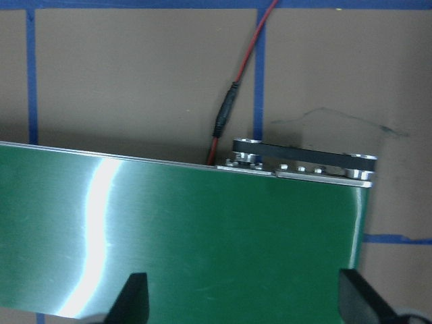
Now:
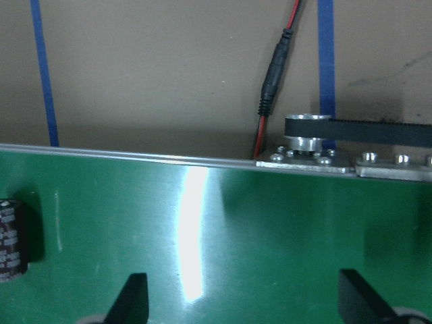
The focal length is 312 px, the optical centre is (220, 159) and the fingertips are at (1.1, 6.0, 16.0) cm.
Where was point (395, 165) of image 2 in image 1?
[297, 172]
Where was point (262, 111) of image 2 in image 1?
[215, 134]
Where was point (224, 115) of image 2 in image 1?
[187, 134]
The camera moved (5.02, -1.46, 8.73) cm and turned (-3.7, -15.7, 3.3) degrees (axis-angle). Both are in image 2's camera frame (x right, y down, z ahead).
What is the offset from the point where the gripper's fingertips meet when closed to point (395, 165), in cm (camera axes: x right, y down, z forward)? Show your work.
Match in image 1: (297, 172)
Lens distortion: small
Corrected for the turn = (297, 172) rotated by (3.7, 15.7, -3.3) degrees = (397, 144)
Shift in y = 144 - 165 = -21 px
Pixels from centre = 144 - 159 = -15 px
Depth = (focal length × move down - pixels from centre × move ahead) / shift = (312 × (-1.46) - (-15) × 8.73) / (-21) = (-455.52 - (-130.95)) / (-21) = -324.57 / (-21) = 15.5 cm
Right of the camera = (x - centre x) × depth / focal length = (395 - 220) × 15.5 / 312 = 8.7 cm
Down from the camera = (y - centre y) × depth / focal length = (165 - 159) × 15.5 / 312 = 0.3 cm
From the fingertips = (right, down, depth) - fingertips = (8.7, 0.3, 15.5) - (1.1, 6.0, 16.0) = (7.6, -5.7, -0.5) cm
Between the fingers? no
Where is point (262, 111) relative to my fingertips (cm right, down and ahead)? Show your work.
Match in image 1: (215, 134)
Lens distortion: small
Corrected for the turn = (215, 134) rotated by (3.7, 15.7, -3.3) degrees = (300, 110)
Shift in x = 300 - 262 = 38 px
Pixels from centre = 300 - 220 = 80 px
Depth = (focal length × move right - pixels from centre × move ahead) / shift = (312 × 5.02 - 80 × 8.73) / 38 = (1566.24 - 698.4) / 38 = 867.84 / 38 = 22.8 cm
Right of the camera = (x - centre x) × depth / focal length = (262 - 220) × 22.8 / 312 = 3.1 cm
Down from the camera = (y - centre y) × depth / focal length = (111 - 159) × 22.8 / 312 = -3.5 cm
From the fingertips = (right, down, depth) - fingertips = (3.1, -3.5, 22.8) - (1.1, 6.0, 16.0) = (2.0, -9.5, 6.8) cm
Between the fingers? no
